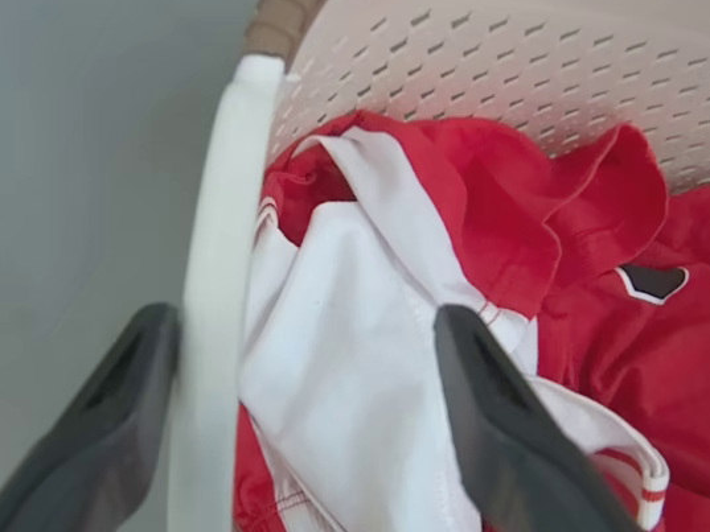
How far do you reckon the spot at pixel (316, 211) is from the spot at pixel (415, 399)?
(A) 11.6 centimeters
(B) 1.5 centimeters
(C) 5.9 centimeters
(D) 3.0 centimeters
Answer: (C) 5.9 centimeters
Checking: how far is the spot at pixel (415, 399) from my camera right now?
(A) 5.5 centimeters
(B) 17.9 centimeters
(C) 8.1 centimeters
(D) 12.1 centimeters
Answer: (B) 17.9 centimeters
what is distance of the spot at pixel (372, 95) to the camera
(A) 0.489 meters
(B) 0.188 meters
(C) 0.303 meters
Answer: (B) 0.188 meters
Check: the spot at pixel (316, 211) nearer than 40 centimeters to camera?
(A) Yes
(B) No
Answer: (A) Yes
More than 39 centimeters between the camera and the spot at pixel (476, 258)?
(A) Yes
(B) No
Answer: (B) No
